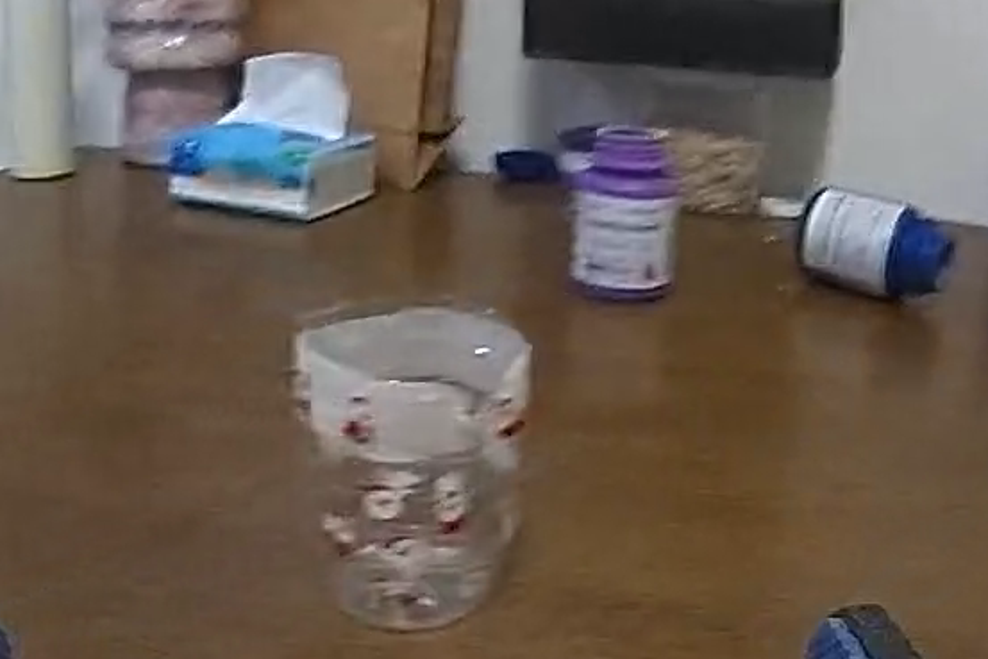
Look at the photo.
[request] If the camera swivels sideways, in which direction, right or left, is the tissue box at pixel <320, 177> lost before it is ever centred?
[1] left
[2] right
[reply] [2]
[request] If this photo were flipped left-to-right, on which side would the tissue box at pixel <320, 177> appear, left or right?
[1] left
[2] right
[reply] [2]
